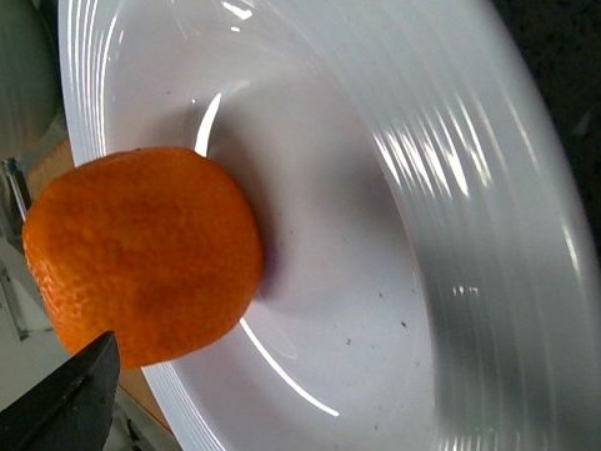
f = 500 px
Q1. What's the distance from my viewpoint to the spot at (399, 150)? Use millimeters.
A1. 75 mm

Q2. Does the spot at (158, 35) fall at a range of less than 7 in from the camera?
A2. yep

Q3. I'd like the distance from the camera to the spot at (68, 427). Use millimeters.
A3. 77 mm

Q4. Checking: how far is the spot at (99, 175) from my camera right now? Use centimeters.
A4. 14.2 cm

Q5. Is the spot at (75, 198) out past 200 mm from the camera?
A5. nope

